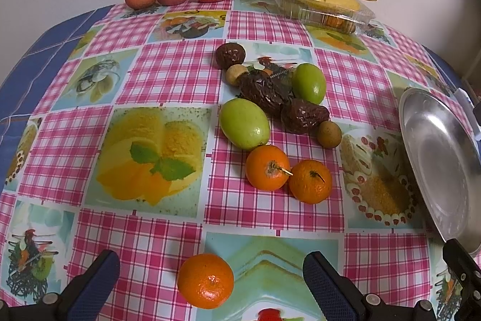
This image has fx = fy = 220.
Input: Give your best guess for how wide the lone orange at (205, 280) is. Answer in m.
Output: Roughly 0.039 meters.
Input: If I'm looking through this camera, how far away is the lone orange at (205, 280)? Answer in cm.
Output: 13.3 centimeters from the camera.
